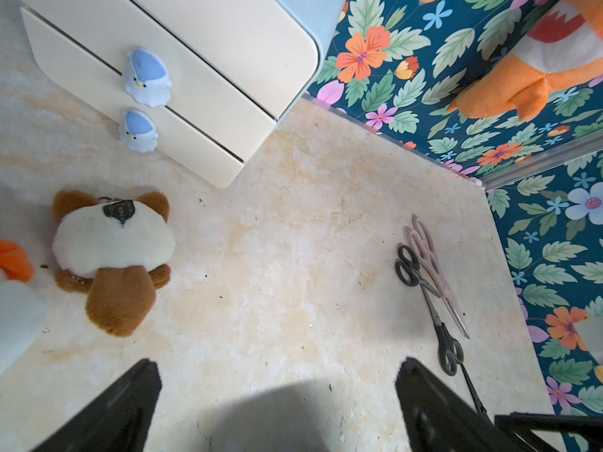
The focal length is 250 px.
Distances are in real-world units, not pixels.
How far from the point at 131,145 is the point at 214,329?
16.3 cm

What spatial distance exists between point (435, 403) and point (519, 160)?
0.831m

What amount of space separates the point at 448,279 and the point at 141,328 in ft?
1.623

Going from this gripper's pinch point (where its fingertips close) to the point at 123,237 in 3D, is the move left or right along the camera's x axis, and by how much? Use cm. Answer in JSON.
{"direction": "left", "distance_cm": 11.5}

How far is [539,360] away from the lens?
0.646 metres

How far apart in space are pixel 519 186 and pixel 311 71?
819mm

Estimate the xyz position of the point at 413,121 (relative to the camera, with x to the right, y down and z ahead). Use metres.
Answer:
(0.221, -0.195, 0.522)

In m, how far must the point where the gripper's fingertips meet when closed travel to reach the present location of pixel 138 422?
0.049

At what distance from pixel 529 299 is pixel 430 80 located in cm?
59.5

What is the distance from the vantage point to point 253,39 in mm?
140

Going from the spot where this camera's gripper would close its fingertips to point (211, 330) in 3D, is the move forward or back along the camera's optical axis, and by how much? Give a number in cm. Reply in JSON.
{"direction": "forward", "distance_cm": 12.2}

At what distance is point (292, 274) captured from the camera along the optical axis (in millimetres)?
284

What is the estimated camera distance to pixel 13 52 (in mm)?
188

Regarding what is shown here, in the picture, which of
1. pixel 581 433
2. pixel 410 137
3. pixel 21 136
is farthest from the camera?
pixel 410 137

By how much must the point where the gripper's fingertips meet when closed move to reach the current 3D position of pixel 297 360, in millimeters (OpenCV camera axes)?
(2, 78, 162)

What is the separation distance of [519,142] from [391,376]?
61.0 centimetres

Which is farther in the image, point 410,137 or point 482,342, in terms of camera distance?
point 410,137

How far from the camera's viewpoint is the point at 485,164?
2.295ft

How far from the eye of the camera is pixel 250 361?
0.751ft

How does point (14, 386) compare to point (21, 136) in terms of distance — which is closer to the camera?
point (14, 386)

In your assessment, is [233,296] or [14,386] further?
[233,296]

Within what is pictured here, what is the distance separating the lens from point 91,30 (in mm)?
155

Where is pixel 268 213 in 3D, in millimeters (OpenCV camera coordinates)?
(-40, -13, 290)

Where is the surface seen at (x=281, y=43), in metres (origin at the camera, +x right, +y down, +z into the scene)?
(-0.012, -0.094, 0.139)

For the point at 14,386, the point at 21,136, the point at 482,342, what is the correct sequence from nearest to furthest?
1. the point at 14,386
2. the point at 21,136
3. the point at 482,342

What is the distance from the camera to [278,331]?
254 mm

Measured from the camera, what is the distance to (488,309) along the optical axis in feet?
1.796
